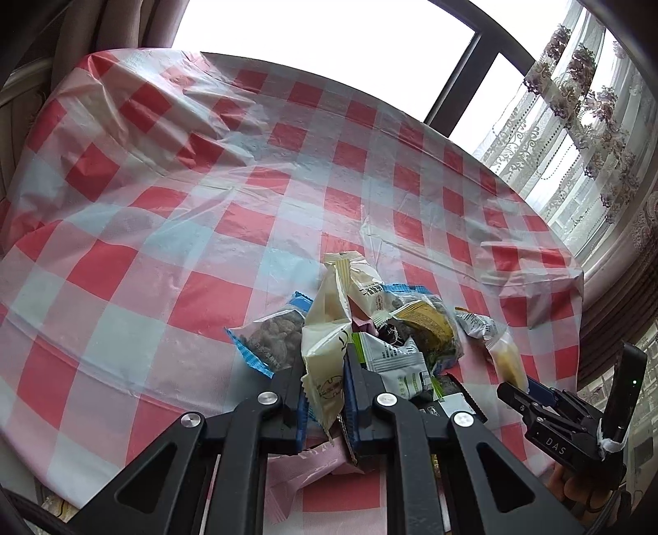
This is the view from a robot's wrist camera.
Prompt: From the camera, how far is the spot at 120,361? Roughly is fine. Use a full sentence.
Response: The spot at 120,361 lies at roughly 13 cm from the camera.

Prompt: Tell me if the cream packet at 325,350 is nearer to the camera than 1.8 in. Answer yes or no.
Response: no

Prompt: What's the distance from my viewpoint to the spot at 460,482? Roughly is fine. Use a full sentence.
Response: The spot at 460,482 sits 5 cm from the camera.

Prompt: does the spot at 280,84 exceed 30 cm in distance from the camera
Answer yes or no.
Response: yes

